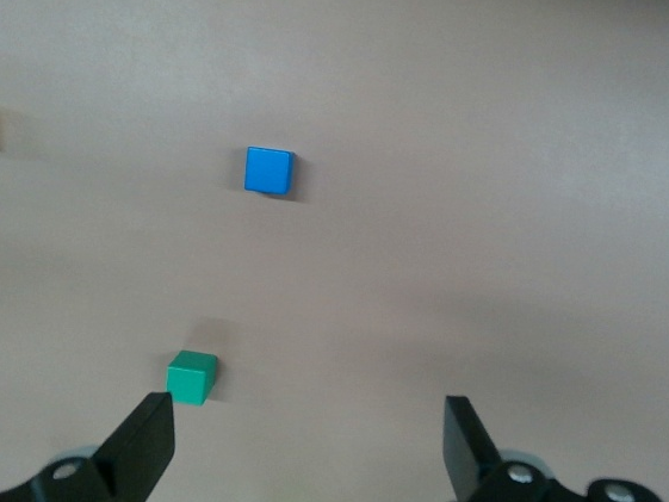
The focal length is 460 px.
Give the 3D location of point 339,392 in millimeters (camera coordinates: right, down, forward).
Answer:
(7, 195, 639)

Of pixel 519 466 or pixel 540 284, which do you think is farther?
pixel 540 284

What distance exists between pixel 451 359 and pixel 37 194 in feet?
1.907

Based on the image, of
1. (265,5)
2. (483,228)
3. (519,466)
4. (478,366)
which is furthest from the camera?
(478,366)

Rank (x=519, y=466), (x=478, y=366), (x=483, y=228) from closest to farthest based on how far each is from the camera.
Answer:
(x=519, y=466), (x=483, y=228), (x=478, y=366)

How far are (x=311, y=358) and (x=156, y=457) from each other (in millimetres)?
495

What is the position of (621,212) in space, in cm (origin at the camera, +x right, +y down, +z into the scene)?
(36.6, -4.9, 57.5)

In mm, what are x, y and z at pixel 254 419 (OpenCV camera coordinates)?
(-111, 235, 651)

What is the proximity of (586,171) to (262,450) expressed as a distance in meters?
0.574

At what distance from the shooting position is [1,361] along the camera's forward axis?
642mm

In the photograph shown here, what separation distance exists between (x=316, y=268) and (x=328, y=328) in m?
0.083

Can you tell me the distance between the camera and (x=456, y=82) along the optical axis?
0.548 meters

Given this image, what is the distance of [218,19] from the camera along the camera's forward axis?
1.772 ft

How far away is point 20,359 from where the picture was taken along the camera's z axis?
641 millimetres

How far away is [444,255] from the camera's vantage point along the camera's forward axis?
1.948 feet

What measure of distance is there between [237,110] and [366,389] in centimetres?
40.4

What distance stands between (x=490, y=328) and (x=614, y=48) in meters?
0.377

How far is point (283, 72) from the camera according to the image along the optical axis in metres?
0.551

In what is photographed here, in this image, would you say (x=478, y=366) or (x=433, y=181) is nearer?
(x=433, y=181)

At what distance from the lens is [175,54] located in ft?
1.804

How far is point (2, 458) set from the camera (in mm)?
675

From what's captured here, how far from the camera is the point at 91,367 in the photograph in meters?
0.641
